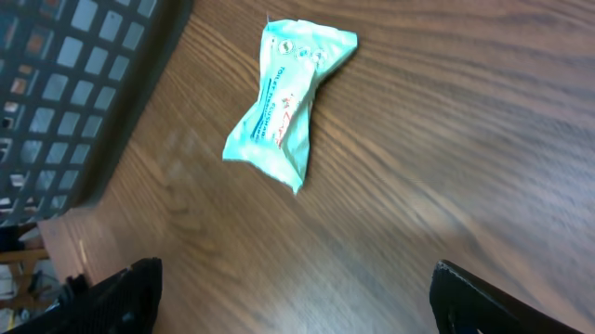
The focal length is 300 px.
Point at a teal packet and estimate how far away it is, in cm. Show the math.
Position in the image: (307, 47)
Opposite edges: (259, 167), (316, 24)
Apparent size = √((316 − 259)² + (167 − 24)²) = 154 px
Real size ≈ 11.9 cm
Depth = focal length × real size / apparent size = 300 × 11.9 / 154 = 23.2 cm
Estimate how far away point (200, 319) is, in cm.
28.9
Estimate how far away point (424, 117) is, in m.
0.203
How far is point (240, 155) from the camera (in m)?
0.260
